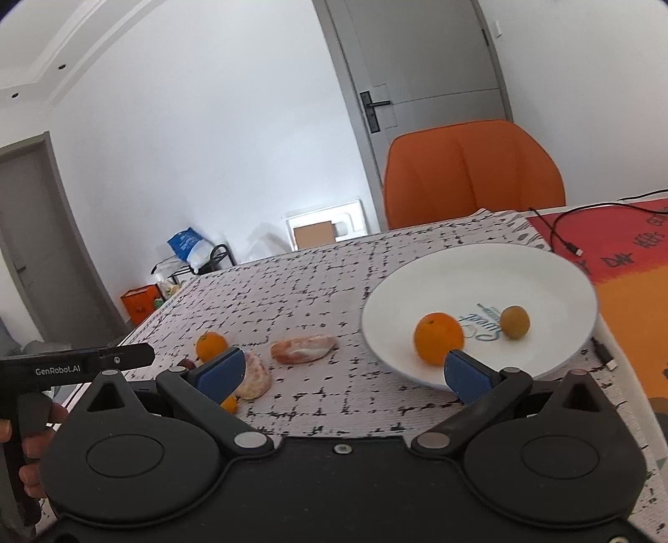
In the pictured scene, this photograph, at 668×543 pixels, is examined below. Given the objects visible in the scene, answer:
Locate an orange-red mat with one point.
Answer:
[626, 251]

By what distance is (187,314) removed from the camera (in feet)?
1.54

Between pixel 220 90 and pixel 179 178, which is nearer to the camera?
pixel 220 90

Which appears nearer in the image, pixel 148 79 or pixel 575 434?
pixel 575 434

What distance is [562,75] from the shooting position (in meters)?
0.71

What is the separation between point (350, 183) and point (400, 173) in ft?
3.37

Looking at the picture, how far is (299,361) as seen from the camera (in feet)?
0.93

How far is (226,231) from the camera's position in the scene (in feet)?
6.31

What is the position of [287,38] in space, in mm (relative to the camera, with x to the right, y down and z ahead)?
(-309, -1301, 1323)

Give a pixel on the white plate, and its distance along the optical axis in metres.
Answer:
[543, 267], 0.255 metres

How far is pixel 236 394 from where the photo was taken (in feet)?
0.84

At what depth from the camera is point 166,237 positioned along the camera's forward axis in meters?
2.01

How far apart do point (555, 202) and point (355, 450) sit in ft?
2.56

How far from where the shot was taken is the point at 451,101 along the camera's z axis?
1369mm

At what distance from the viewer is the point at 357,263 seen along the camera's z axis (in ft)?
1.46

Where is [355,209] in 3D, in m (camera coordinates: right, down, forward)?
(0.064, -0.371, 1.713)

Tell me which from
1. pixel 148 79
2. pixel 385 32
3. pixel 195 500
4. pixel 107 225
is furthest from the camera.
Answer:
pixel 107 225

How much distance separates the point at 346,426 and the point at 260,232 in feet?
5.92

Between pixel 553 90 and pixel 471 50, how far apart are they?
62.7 centimetres
